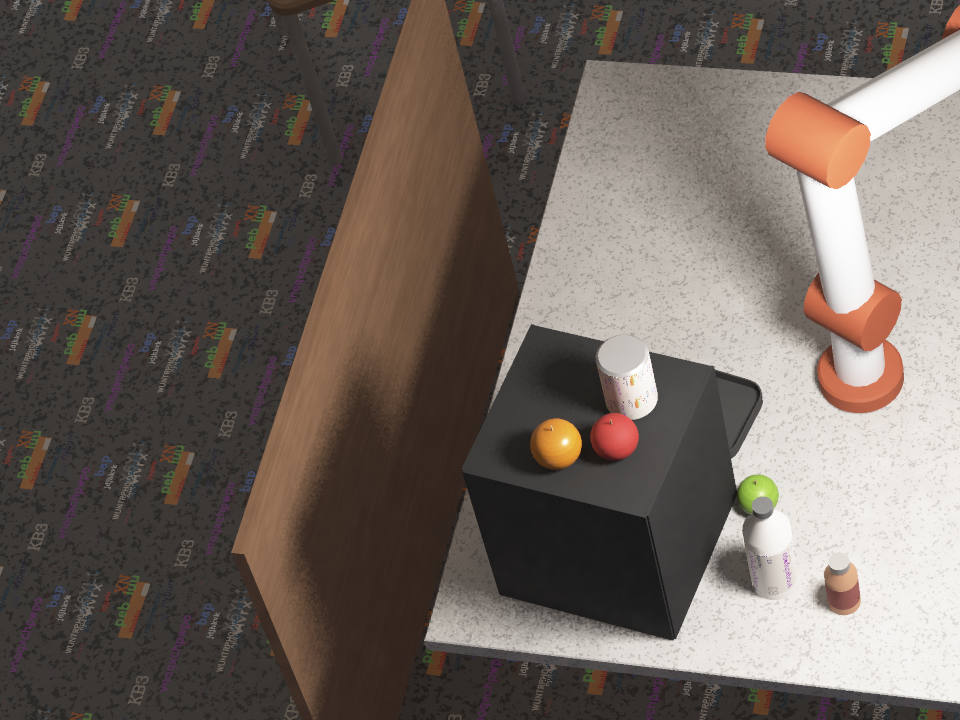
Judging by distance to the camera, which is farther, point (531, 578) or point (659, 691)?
point (659, 691)

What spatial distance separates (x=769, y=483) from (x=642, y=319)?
41.5cm

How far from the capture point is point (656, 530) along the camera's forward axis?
432.7 cm

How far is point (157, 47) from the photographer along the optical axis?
6374 mm

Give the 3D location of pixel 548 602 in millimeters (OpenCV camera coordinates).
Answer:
(101, 356, 4588)

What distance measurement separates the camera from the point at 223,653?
5.464 meters

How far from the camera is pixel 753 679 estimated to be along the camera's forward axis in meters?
4.474

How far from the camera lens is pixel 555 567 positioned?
449.3cm

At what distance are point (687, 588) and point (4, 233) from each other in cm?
211.1

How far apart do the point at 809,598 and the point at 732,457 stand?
279 mm

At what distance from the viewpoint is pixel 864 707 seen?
17.017 ft

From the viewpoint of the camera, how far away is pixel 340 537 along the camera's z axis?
492.8 centimetres

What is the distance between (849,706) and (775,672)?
0.756m

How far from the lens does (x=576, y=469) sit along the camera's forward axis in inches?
171.07

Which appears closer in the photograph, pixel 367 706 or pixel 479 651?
pixel 479 651

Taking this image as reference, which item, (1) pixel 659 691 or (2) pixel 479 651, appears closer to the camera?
(2) pixel 479 651

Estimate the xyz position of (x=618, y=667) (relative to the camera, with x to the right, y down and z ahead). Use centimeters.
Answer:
(20.1, 44.7, 453.6)
